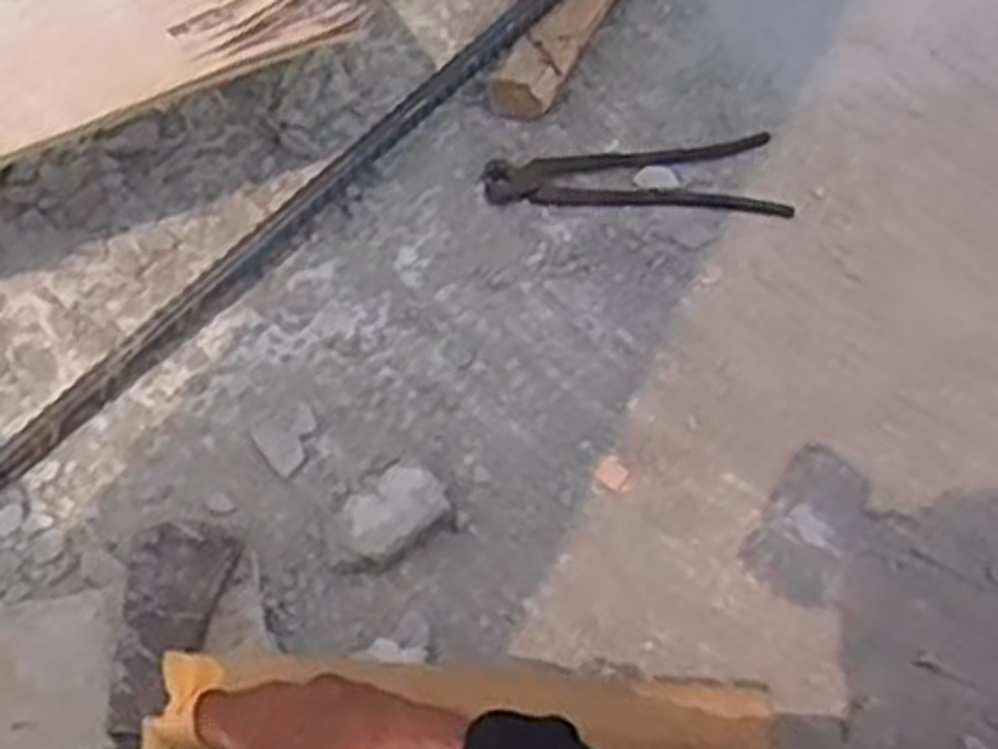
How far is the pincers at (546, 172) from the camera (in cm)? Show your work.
Edges: (484, 196), (794, 210)
Real size ≈ 22.3 cm
Size in pixels = √((794 - 484)² + (210 - 196)²) = 310 px
Focal length ≈ 1280 px
Distance from the camera = focal length × real size / size in pixels = 1280 × 22.3 / 310 = 92.1 cm
